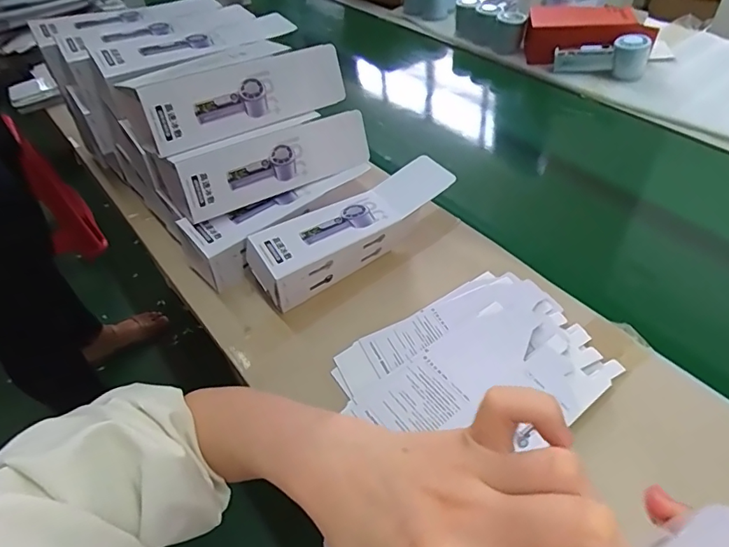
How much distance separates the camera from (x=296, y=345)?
533 mm

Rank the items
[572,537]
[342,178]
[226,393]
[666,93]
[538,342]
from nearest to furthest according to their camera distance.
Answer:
1. [572,537]
2. [226,393]
3. [538,342]
4. [342,178]
5. [666,93]

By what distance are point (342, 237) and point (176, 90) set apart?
0.767 feet

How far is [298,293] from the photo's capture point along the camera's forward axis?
555 mm

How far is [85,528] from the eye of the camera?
0.245m

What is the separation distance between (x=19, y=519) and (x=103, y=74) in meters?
0.486

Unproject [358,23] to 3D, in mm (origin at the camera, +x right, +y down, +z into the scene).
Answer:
(-16, -640, 1256)

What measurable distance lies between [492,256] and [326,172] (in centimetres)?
23.6

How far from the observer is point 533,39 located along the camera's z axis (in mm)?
940

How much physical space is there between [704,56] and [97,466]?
1162 mm

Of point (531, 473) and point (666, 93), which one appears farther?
point (666, 93)

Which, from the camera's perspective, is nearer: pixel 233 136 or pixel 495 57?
pixel 233 136

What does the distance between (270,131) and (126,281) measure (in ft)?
4.762

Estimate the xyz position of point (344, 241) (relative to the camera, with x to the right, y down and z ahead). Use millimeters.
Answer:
(-22, -36, 545)

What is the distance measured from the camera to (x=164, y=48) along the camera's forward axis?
0.597 metres

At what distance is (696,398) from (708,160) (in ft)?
3.043

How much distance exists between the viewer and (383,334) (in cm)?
52.8

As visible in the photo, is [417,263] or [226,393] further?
[417,263]

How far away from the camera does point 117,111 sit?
0.580m

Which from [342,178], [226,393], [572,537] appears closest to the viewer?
[572,537]

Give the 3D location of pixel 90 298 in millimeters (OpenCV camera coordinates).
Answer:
(-1003, 91, 1828)

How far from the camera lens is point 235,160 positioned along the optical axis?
55.6 centimetres

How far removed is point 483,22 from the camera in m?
0.994
